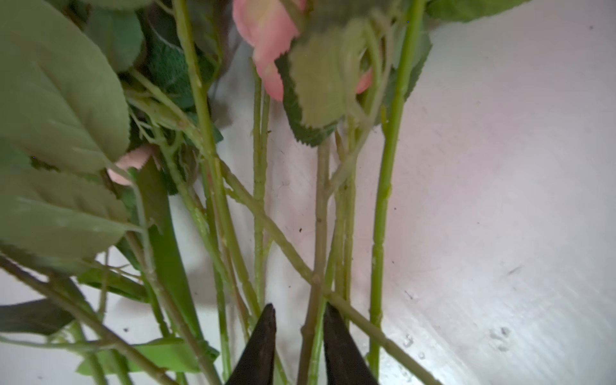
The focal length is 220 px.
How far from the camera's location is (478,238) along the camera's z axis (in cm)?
10.3

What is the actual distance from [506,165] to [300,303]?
4.90 inches

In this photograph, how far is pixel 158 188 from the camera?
0.429 ft

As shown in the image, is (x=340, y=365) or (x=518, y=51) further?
(x=518, y=51)

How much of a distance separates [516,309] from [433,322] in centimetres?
3.4

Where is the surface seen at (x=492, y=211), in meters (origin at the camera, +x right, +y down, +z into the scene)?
(0.093, 0.009, 0.102)

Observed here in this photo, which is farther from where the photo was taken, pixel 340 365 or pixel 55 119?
pixel 55 119

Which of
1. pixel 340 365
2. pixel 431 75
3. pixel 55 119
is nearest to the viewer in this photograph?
pixel 340 365

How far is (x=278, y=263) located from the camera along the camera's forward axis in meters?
0.134

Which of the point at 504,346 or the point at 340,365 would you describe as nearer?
the point at 340,365

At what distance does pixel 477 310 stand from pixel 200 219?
14.9cm

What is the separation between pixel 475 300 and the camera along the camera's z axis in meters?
0.102

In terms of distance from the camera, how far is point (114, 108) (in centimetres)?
10.1

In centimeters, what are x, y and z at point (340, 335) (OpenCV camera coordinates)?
(1.5, 4.5, 7.2)

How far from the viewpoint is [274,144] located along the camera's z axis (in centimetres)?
13.9

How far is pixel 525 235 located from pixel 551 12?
97 mm

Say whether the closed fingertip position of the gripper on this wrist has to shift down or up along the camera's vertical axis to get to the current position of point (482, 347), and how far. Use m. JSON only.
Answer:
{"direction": "down", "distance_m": 0.017}

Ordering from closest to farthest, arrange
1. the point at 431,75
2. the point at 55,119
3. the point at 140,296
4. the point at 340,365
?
the point at 340,365
the point at 55,119
the point at 431,75
the point at 140,296

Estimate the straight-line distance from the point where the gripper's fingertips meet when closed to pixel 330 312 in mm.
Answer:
19

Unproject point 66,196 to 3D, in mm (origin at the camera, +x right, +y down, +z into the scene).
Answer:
(-96, 2, 90)

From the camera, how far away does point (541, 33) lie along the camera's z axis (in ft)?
0.327

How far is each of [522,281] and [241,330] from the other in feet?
0.496

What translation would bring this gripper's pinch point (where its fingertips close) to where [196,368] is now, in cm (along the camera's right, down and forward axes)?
(-5.0, 3.6, 1.8)

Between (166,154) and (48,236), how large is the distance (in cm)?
6.3

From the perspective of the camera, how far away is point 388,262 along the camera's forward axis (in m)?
0.114

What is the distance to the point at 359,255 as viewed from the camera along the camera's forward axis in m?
0.119

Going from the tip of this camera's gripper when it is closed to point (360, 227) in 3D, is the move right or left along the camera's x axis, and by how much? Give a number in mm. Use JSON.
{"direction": "right", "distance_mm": 37}
